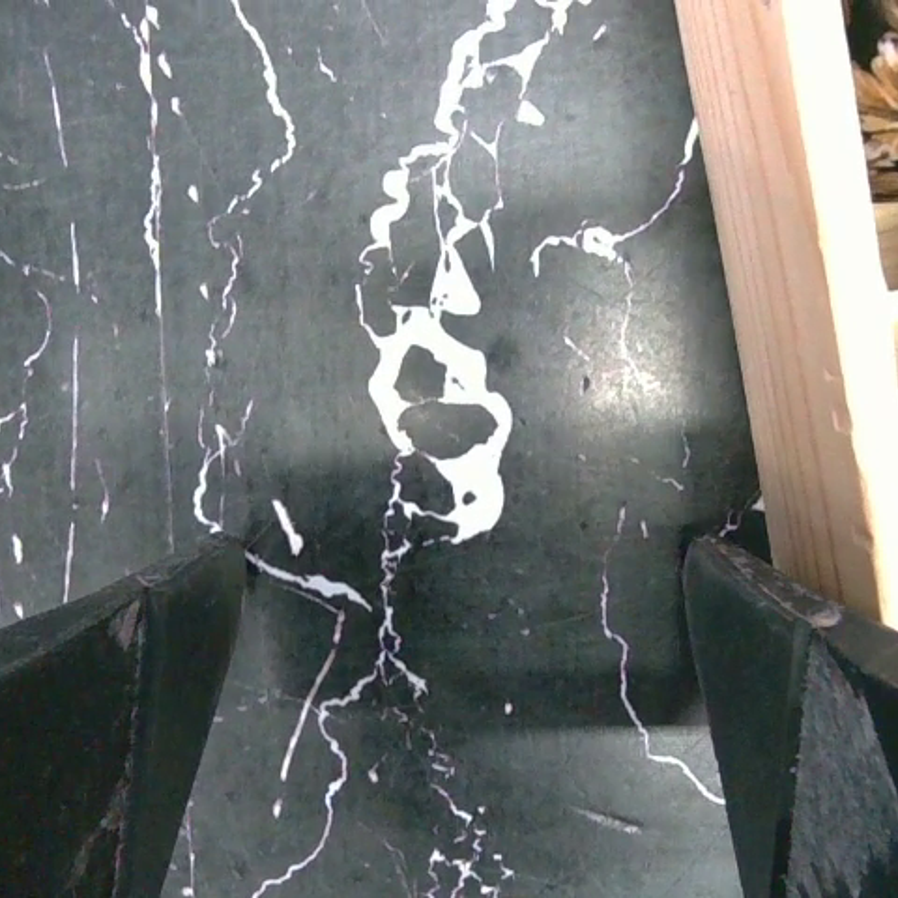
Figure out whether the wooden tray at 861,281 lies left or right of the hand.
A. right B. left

A

